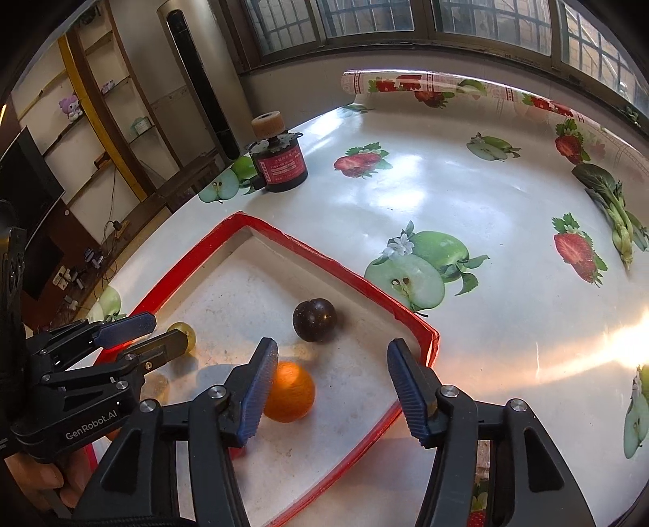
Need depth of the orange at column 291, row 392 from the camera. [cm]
about 11.6 cm
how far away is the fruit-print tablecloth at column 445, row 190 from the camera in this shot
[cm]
about 22.4 cm
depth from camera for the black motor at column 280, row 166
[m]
about 0.252 m
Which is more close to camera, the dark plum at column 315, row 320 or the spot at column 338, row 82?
the dark plum at column 315, row 320
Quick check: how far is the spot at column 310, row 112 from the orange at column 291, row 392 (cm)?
about 174.4 cm
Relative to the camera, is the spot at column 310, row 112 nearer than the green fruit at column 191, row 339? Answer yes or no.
no
